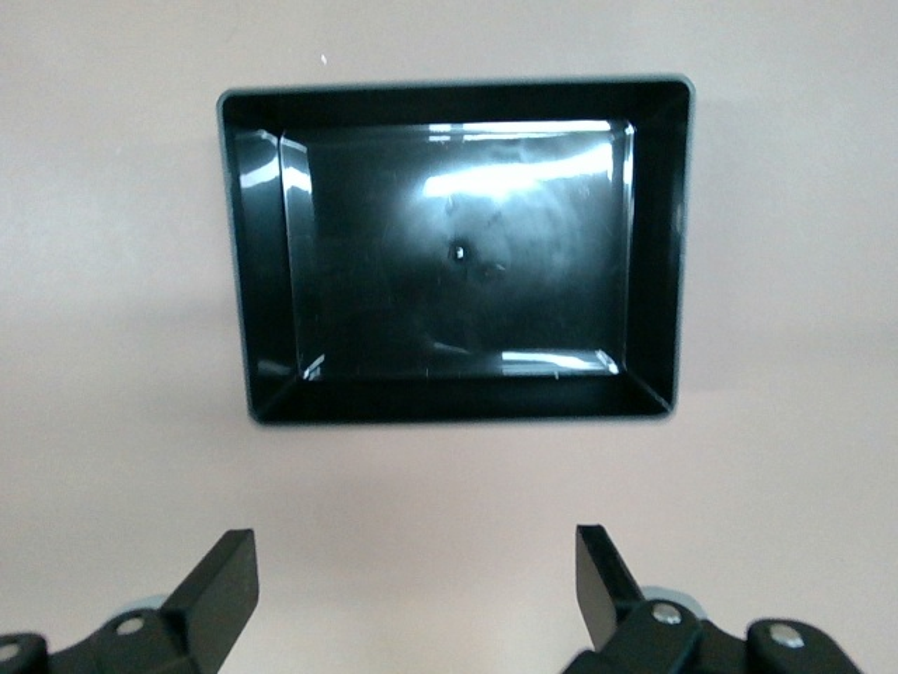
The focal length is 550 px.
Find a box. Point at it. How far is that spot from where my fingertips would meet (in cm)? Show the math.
Where the fingertips would meet: at (416, 537), depth ≈ 16.4 cm
Box: at (653, 253), depth ≈ 43.6 cm
Forward = object depth - fingertip depth = 43.6 - 16.4 = 27.2 cm
Right of the fingertips ≈ 17.2 cm
Down from the fingertips ≈ -12.9 cm
Total distance = √(forward² + right² + down²) = √(27.2² + 17.2² + (-12.9)²) = 34.7 cm
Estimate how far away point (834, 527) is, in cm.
52.7
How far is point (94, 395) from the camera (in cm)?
51.7
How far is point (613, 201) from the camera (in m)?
0.468
